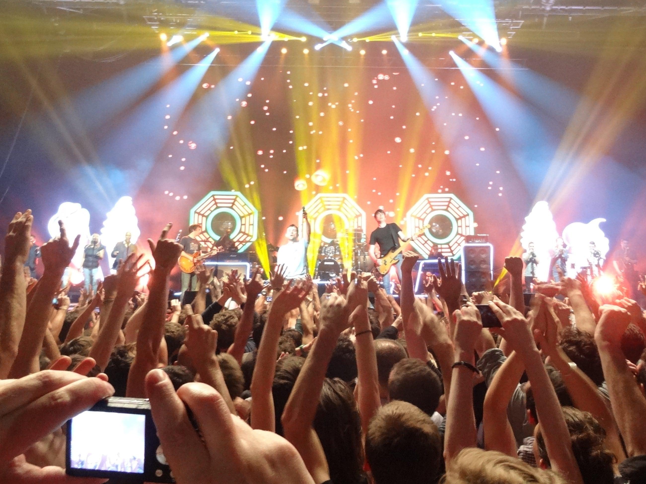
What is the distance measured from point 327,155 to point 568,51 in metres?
5.94

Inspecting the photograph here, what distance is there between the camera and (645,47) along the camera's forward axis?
10.7 metres

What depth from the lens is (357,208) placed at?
42.3ft

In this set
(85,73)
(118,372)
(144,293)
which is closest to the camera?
(118,372)

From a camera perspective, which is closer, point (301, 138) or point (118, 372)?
point (118, 372)

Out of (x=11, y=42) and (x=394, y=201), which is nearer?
(x=11, y=42)

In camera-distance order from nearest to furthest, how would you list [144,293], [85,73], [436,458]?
[436,458] < [144,293] < [85,73]

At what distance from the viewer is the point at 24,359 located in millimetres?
1796

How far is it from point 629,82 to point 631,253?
3.74 m

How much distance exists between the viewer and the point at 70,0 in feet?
33.4

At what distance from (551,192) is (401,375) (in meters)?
11.5

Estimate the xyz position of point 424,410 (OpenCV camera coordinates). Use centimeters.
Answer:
(41, 68, 213)

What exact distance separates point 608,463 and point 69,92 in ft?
43.6

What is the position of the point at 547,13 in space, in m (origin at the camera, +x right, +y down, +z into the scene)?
(4.41, -4.49, 10.21)

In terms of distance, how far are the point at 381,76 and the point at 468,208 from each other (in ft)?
12.4

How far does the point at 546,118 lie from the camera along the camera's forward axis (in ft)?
40.5

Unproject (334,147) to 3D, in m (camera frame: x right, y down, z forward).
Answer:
(0.31, -2.31, 13.09)

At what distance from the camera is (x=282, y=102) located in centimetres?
1306

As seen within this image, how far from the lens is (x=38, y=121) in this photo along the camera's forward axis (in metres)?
11.9

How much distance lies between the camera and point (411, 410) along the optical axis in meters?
1.47

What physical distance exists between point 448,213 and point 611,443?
11190 mm

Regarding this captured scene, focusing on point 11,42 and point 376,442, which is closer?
point 376,442

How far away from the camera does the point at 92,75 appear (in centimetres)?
1262
